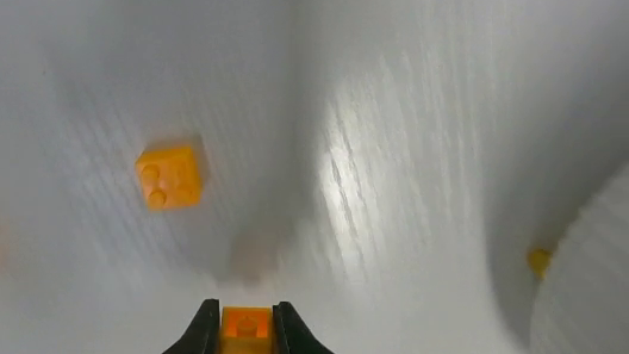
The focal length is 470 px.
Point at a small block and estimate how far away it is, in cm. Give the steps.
Location: (167, 172)
Opposite edges: (139, 183), (199, 173)
Size in pixels = sqrt((199 - 139)^2 + (183 - 173)^2) = 61 px
Physical size ≈ 1.8 cm
Distance from the camera = focal length * physical size / size in pixels = 470 * 1.8 / 61 = 13.9 cm
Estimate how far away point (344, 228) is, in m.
0.154
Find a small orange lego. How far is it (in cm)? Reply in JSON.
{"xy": [246, 342], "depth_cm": 13.3}
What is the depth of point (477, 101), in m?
0.134
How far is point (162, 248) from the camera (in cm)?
15.8
